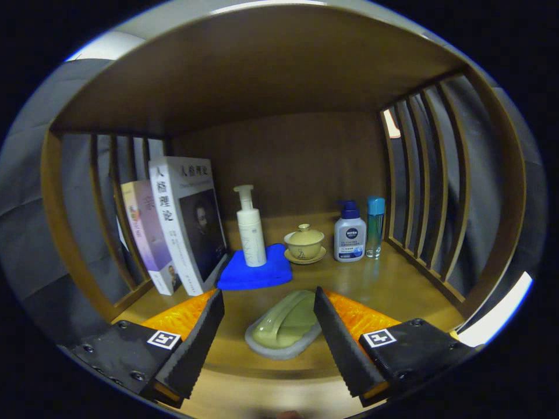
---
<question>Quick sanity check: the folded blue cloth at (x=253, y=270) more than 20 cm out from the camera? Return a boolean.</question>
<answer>true</answer>
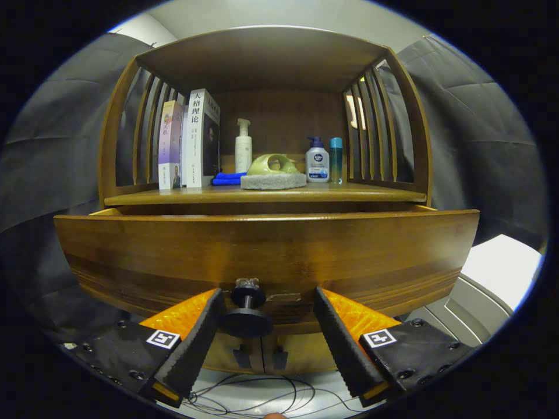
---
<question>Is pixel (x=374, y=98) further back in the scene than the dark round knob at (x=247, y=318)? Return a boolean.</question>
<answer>true</answer>
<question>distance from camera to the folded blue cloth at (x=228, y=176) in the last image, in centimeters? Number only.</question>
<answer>40.7</answer>
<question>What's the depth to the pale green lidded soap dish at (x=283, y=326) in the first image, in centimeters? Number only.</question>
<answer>16.8</answer>
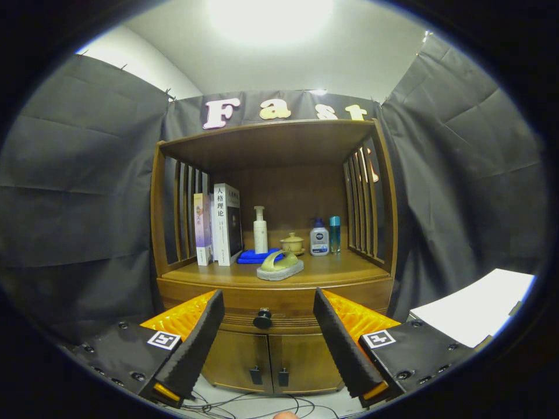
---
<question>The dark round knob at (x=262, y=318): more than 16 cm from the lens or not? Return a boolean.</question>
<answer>true</answer>
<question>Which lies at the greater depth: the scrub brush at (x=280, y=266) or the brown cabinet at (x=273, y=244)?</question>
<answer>brown cabinet</answer>
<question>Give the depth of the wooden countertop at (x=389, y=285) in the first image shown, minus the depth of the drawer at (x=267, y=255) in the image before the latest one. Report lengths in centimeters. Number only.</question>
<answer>11.6</answer>
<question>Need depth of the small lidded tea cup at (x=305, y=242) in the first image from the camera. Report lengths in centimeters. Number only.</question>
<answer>34.9</answer>
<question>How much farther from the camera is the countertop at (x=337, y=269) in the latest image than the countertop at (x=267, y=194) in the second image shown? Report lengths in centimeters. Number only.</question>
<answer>19.4</answer>
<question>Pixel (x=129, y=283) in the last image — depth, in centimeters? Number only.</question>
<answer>65.7</answer>
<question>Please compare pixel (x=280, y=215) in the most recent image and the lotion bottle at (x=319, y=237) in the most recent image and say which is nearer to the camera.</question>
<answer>lotion bottle at (x=319, y=237) in the most recent image</answer>
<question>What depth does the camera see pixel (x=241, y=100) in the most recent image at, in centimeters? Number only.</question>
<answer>134.3</answer>
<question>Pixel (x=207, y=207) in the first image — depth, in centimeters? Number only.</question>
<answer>36.0</answer>
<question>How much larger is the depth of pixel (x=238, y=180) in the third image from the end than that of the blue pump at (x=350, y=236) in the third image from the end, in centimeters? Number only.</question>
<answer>9.8</answer>
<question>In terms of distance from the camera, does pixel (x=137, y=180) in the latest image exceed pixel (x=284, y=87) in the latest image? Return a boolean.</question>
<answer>false</answer>
